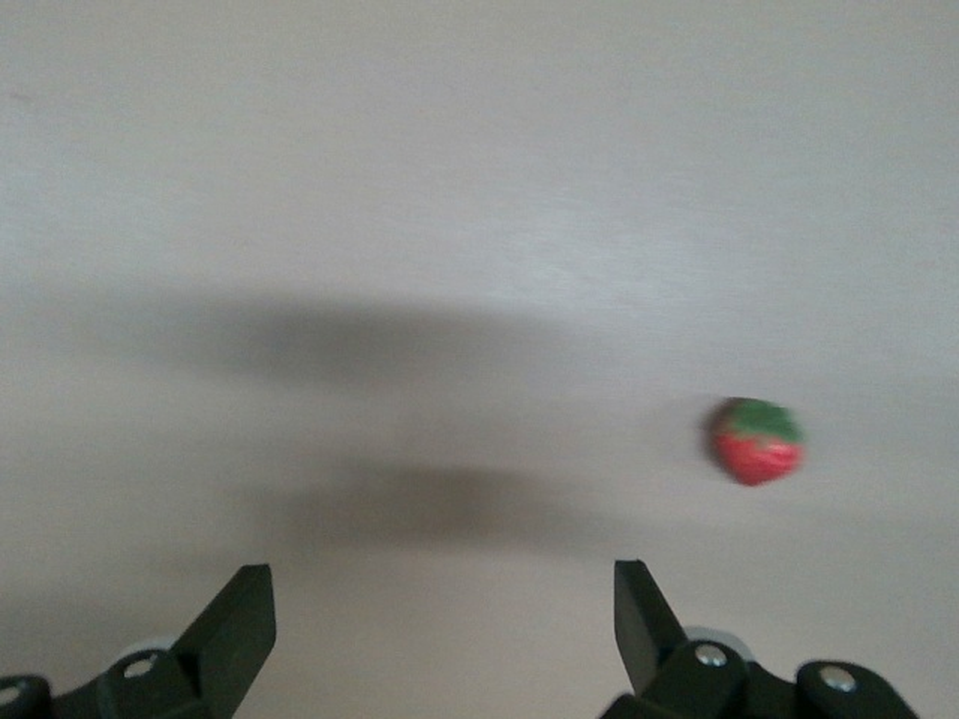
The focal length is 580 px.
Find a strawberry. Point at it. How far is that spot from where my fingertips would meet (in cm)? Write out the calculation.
Where the fingertips would meet: at (445, 572), depth ≈ 16.4 cm
Strawberry: at (757, 441), depth ≈ 22.5 cm
Forward = object depth − fingertip depth = 22.5 − 16.4 = 6.1 cm
Right of the fingertips ≈ 11.8 cm
Down from the fingertips ≈ -2.9 cm
Distance = √(forward² + right² + down²) = √(6.1² + 11.8² + (-2.9)²) = 13.6 cm
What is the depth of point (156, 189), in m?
0.231
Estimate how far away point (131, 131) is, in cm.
22.9
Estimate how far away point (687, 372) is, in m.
0.236
